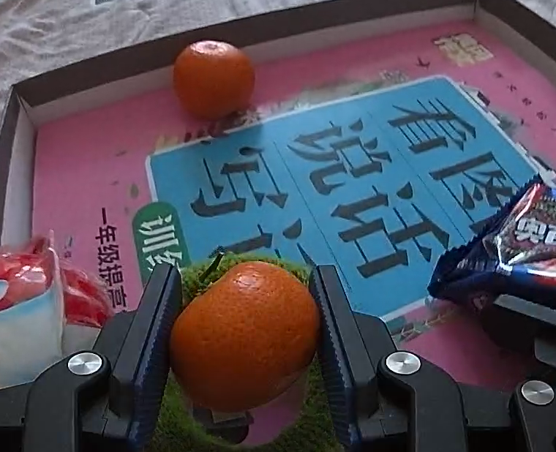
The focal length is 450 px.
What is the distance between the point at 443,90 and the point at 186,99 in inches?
5.31

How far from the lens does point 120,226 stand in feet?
0.591

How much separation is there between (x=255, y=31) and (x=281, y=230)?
0.398ft

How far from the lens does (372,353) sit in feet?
0.287

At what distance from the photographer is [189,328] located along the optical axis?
0.310 ft

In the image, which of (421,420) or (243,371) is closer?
(421,420)

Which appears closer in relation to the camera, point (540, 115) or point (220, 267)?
point (220, 267)

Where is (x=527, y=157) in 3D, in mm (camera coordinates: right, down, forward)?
(120, -29, 191)

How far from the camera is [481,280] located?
12.8 centimetres

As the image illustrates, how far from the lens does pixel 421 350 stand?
0.141 metres

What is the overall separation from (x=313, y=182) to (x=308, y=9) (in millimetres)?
113

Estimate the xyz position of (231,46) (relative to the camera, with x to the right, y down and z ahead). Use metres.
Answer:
(-0.022, -0.088, 0.208)

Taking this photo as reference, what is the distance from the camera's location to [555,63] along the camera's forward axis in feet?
0.717

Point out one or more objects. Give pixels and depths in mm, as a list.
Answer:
- red-and-white wrapped snack (14,317): 87 mm
- round orange mandarin (246,343): 92 mm
- shallow cardboard tray (4,163): 172 mm

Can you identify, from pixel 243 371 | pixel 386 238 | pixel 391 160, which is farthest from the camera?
pixel 391 160

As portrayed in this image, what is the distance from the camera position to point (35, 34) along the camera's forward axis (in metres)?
0.272

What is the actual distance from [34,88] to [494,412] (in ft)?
0.786

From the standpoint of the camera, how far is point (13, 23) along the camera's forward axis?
0.281 metres
